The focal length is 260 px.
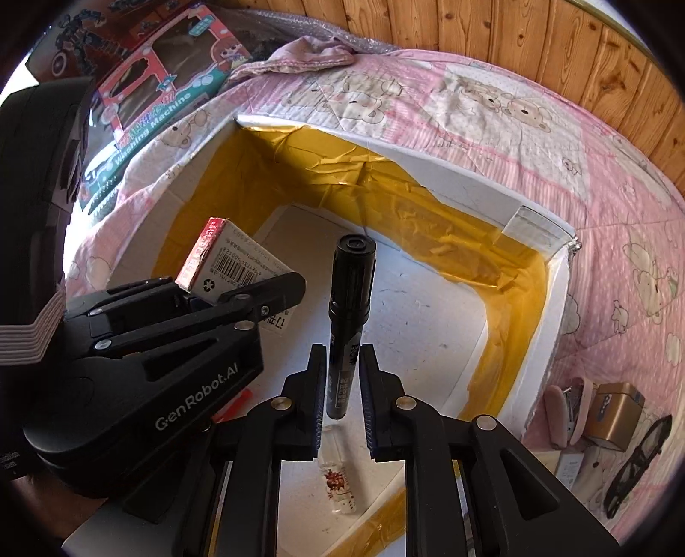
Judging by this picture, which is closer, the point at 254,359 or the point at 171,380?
the point at 171,380

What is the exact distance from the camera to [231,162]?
17.4cm

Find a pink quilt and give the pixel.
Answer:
(556, 142)

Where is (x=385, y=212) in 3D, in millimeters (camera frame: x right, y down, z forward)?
(32, -49, 177)

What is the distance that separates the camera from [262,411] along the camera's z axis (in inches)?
2.85

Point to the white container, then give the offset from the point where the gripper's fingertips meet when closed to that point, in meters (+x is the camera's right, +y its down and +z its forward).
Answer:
(534, 231), offset (0.092, -0.061, -0.030)

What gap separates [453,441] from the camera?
0.062 meters

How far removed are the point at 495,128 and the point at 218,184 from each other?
1.079ft

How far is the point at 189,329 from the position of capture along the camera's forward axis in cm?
7.7

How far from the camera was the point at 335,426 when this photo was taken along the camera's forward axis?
187mm

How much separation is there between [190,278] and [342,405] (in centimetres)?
10.3

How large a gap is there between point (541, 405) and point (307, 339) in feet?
0.699

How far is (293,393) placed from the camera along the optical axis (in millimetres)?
86

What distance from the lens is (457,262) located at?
0.572ft

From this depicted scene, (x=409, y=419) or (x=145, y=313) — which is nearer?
(x=409, y=419)

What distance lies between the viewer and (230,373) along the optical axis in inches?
2.78

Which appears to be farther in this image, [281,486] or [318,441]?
[281,486]

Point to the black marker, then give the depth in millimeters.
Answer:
(349, 317), 95 millimeters

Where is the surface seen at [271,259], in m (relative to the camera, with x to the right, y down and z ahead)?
(-0.035, -0.013, 0.134)

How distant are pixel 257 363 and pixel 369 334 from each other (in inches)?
5.32
